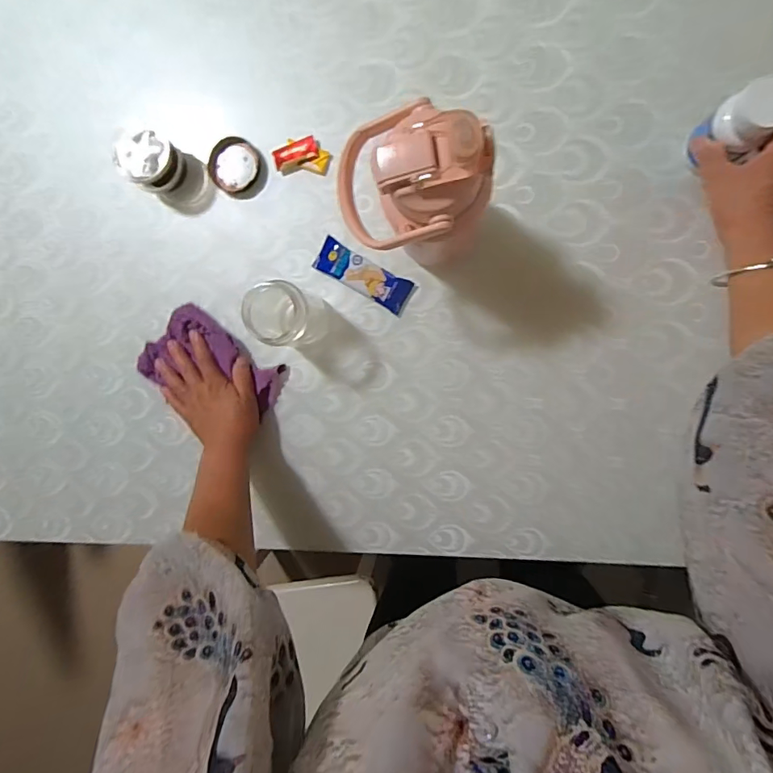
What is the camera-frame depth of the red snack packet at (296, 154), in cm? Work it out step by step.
Edge pixels: (273, 161), (319, 144)
Actual size across the view ≈ 5.9 cm
Size in pixels = sqrt((319 - 273)^2 + (161 - 144)^2) = 49 px
Focal length ≈ 470 px
Depth = focal length * actual size / size in pixels = 470 * 5.9 / 49 = 56.6 cm
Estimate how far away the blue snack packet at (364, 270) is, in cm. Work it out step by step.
Edge pixels: (319, 251), (408, 301)
Actual size across the view ≈ 12.3 cm
Size in pixels = sqrt((408 - 319)^2 + (301 - 251)^2) = 102 px
Depth = focal length * actual size / size in pixels = 470 * 12.3 / 102 = 56.7 cm
